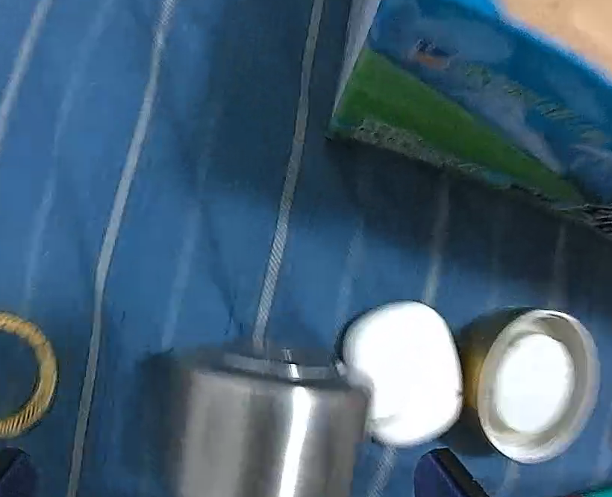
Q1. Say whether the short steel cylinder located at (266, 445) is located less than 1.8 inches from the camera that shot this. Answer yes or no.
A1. no

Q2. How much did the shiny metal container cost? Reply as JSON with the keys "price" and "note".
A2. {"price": null, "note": "The price can't be told from the photo."}

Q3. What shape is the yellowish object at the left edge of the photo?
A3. A ring

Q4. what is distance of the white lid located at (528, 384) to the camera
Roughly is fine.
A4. about 6 inches

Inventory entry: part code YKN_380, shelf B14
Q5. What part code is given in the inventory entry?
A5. YKN_380

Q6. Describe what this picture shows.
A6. A shiny metal container, a rounded white object, a round cap-like item, a yellowish ring and a blue and green box sit on a blue striped cloth.

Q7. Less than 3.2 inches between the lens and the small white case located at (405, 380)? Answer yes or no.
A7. no

